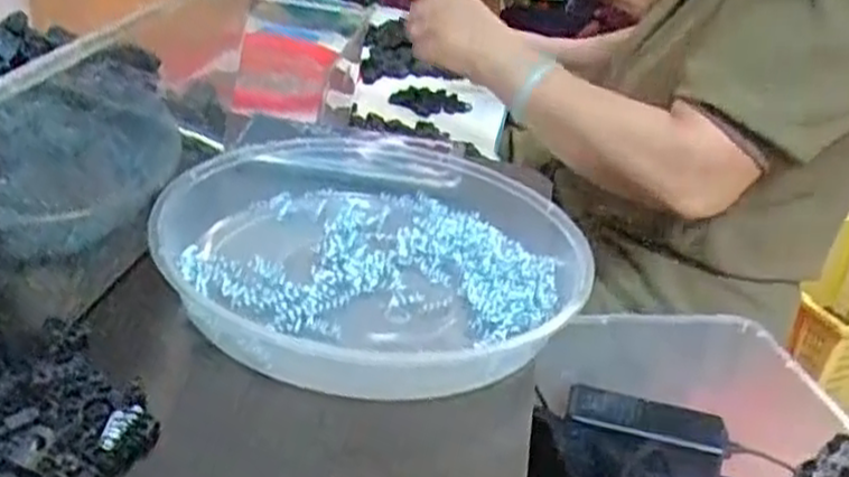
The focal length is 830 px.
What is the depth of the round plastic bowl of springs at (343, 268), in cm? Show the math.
Edge pixels: (154, 263), (593, 263)
Physical size: about 26.0 cm
Apparent size = 593 - 154 = 439 px
Depth = focal length * physical size / apparent size = 830 * 26.0 / 439 = 49.2 cm
